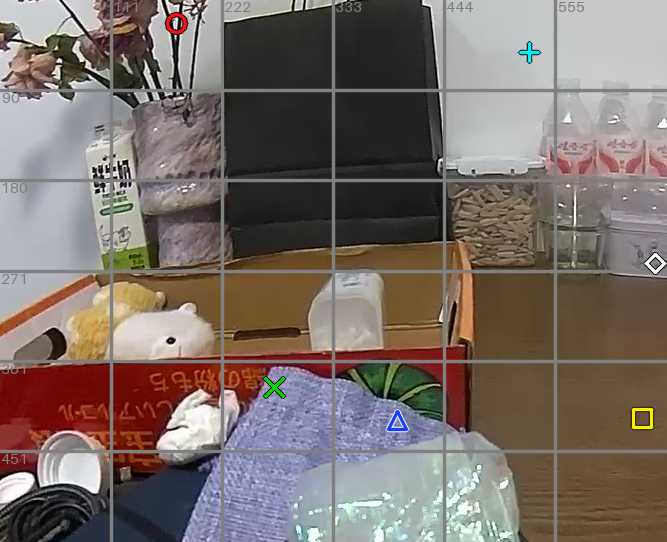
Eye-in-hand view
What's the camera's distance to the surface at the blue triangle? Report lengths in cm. 23.5
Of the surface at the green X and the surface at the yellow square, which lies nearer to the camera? surface at the green X
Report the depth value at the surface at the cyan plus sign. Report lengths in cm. 70.2
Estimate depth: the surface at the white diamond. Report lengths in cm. 58.9
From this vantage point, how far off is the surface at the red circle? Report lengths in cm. 67.4
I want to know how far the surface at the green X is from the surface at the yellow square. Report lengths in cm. 21.4
